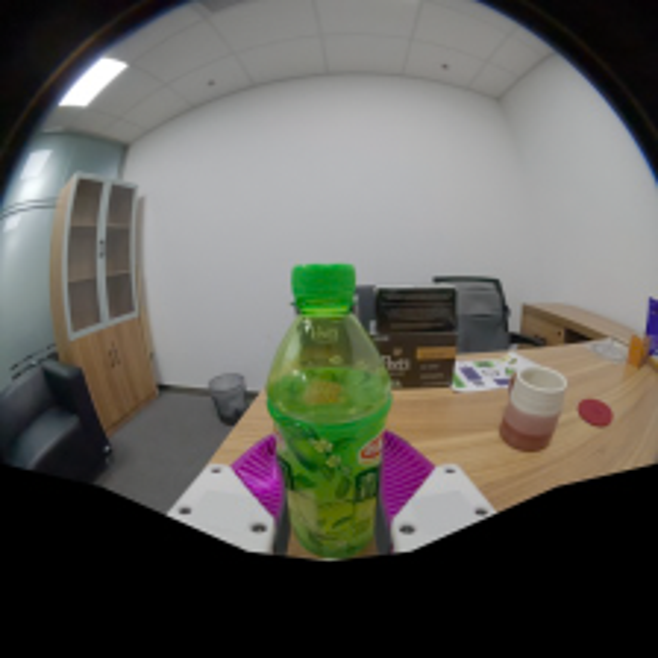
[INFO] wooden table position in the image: x=500, y=471
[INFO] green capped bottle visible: yes
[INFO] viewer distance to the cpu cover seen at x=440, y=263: not visible
